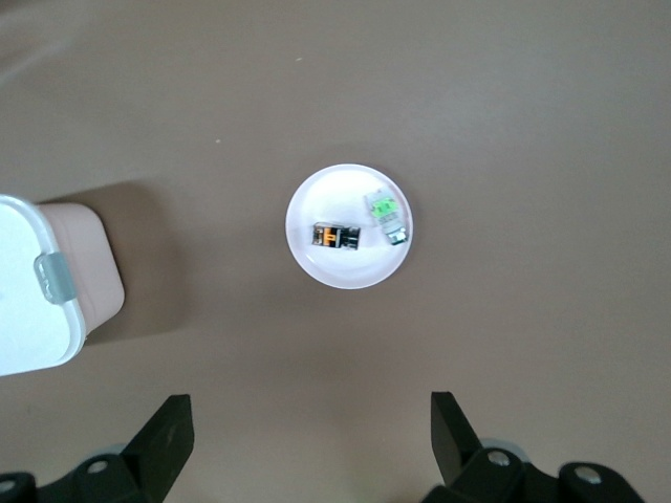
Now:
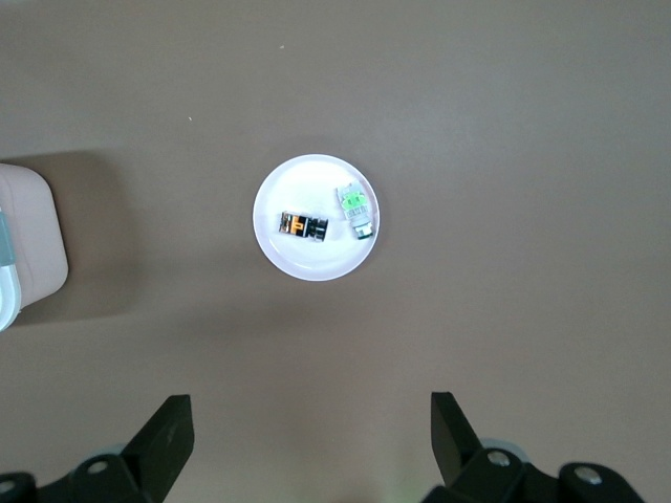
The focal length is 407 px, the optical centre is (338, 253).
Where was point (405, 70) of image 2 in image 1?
[426, 67]
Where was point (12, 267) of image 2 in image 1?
[74, 301]
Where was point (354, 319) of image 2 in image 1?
[395, 323]
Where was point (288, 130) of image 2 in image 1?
[313, 142]
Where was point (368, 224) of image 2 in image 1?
[401, 230]
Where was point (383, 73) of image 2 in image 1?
[404, 73]
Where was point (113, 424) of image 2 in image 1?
hidden
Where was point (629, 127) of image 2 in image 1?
out of view
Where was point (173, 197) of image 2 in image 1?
[210, 218]
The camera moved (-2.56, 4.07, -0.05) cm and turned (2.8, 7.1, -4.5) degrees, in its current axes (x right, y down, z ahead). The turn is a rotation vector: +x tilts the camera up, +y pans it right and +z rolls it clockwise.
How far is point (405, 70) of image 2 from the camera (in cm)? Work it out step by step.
Same point in image 1: (426, 67)
Lens distortion: small
Corrected for the turn = (426, 67) rotated by (-2.8, -7.1, 4.5) degrees = (386, 99)
Shift in y = 99 − 70 = 29 px
Pixels from centre = 99 − 253 = -154 px
Depth = (focal length × move down − pixels from centre × move ahead) ÷ shift = (407 × 4.07 − (-154) × (-0.05)) ÷ 29 = (1656.49 − 7.7) ÷ 29 = 1648.79 ÷ 29 = 56.9 cm
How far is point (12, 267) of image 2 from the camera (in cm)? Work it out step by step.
Same point in image 1: (74, 301)
Lens distortion: small
Corrected for the turn = (74, 301) rotated by (-2.8, -7.1, 4.5) degrees = (-11, 302)
Shift in y = 302 − 267 = 35 px
Pixels from centre = 302 − 253 = 49 px
Depth = (focal length × move down − pixels from centre × move ahead) ÷ shift = (407 × 4.07 − 49 × (-0.05)) ÷ 35 = (1656.49 − (-2.45)) ÷ 35 = 1658.94 ÷ 35 = 47.4 cm
